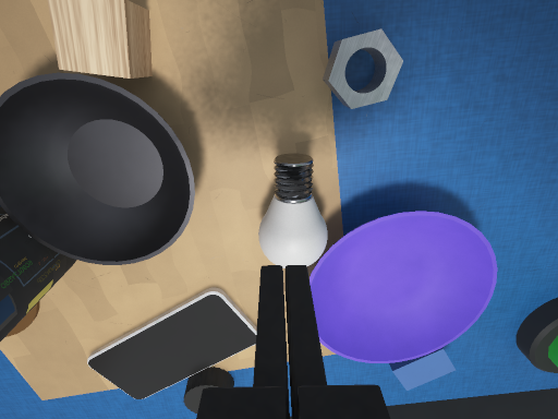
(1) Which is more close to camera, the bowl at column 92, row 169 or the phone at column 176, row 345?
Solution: the bowl
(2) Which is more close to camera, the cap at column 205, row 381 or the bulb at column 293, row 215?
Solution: the bulb
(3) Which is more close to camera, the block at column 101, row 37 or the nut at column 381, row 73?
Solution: the block
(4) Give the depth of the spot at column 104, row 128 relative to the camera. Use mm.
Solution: 199 mm
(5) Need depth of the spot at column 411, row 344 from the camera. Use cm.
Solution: 27.3 cm
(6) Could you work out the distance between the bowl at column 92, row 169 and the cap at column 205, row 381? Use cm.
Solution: 22.0 cm
